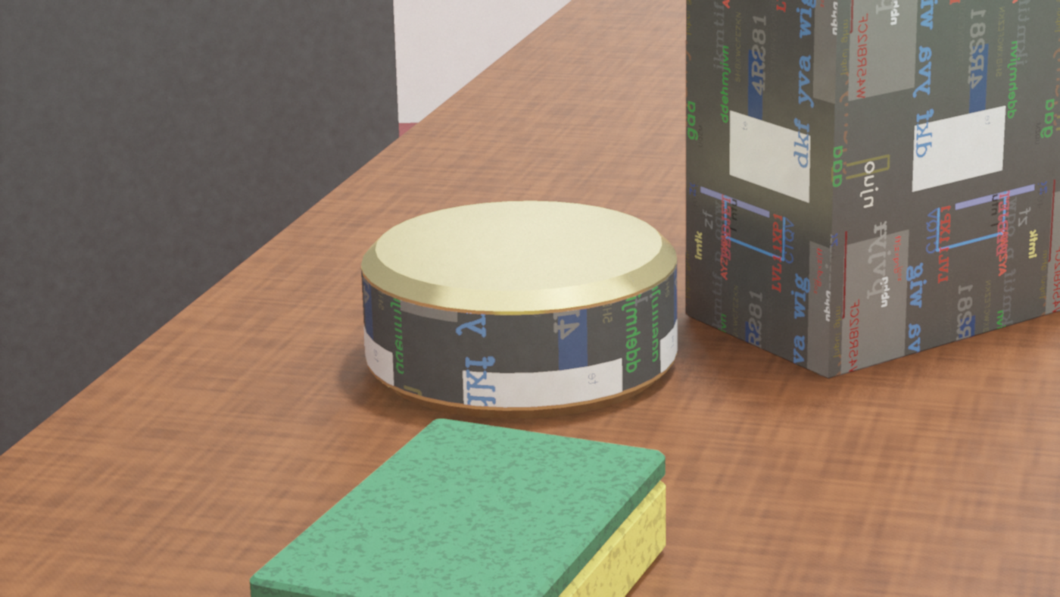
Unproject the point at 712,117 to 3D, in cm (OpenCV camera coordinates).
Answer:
(5.0, -5.0, 61.2)

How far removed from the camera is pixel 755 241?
607mm

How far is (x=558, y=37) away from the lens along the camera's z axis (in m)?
0.984

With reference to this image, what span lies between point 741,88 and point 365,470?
0.149 metres

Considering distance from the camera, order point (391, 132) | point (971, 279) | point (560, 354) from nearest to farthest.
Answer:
point (560, 354) → point (971, 279) → point (391, 132)

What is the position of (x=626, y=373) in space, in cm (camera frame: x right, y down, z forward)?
(2.5, 2.0, 57.5)

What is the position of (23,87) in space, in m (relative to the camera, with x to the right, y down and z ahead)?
(-0.230, -0.096, 1.007)

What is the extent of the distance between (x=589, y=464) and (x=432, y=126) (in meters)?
0.379

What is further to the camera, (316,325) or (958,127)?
(316,325)

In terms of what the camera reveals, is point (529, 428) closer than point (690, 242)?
Yes

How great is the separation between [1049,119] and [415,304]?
186 mm

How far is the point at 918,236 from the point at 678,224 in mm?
139

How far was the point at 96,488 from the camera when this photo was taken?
21.17 inches

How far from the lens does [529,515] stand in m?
0.461

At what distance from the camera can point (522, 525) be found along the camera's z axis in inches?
17.96

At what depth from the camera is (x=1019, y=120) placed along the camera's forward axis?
1.993 ft

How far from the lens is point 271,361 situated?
0.615m

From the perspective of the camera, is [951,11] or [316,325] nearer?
[951,11]

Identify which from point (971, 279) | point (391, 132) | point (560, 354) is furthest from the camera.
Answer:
point (391, 132)

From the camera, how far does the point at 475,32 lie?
3.355 meters

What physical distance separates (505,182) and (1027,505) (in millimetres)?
300

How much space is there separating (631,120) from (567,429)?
30.2 centimetres

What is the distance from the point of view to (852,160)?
57.7cm
